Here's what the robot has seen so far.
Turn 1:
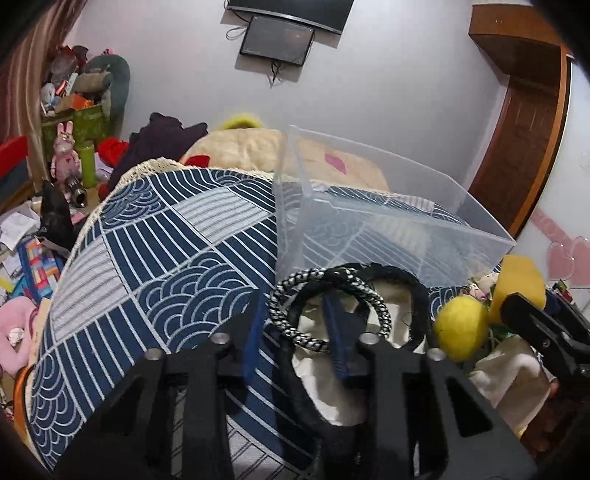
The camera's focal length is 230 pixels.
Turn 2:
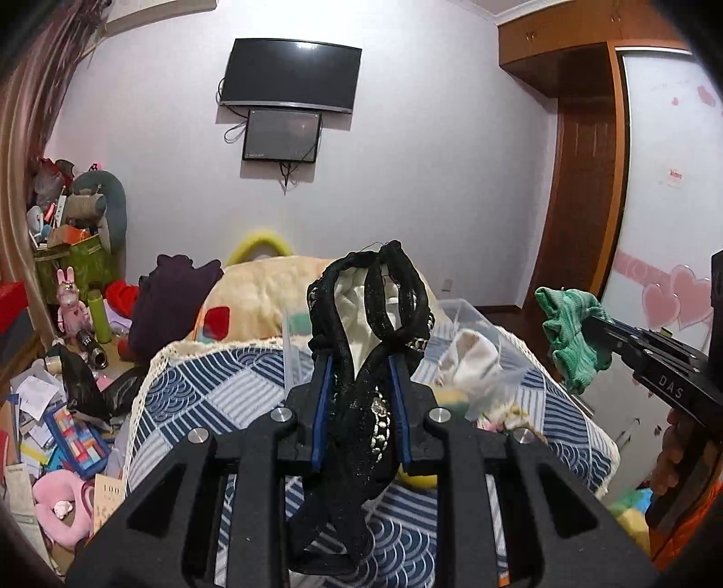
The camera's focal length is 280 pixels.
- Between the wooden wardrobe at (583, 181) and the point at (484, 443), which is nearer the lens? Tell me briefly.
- The point at (484, 443), it seems.
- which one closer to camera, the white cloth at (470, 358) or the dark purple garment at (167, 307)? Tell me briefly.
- Closer: the white cloth
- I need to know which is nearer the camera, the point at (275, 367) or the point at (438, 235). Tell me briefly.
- I'd say the point at (275, 367).
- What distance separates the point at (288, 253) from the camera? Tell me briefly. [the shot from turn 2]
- It's 153.8 cm away.
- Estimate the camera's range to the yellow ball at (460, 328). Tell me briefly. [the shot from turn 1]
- It's roughly 10.9 cm from the lens.
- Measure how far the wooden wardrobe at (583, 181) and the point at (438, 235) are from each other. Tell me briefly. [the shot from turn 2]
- Estimated: 132.6 cm.
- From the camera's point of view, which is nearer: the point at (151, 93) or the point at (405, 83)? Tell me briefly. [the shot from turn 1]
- The point at (151, 93) is nearer the lens.
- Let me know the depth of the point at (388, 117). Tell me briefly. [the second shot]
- The point at (388, 117) sits about 139.3 cm away.
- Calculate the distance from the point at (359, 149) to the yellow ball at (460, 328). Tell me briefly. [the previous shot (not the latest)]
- Approximately 21.6 cm.
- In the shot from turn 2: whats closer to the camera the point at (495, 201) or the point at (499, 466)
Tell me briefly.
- The nearer one is the point at (499, 466).
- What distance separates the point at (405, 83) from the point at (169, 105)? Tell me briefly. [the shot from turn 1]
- They're about 164.7 cm apart.
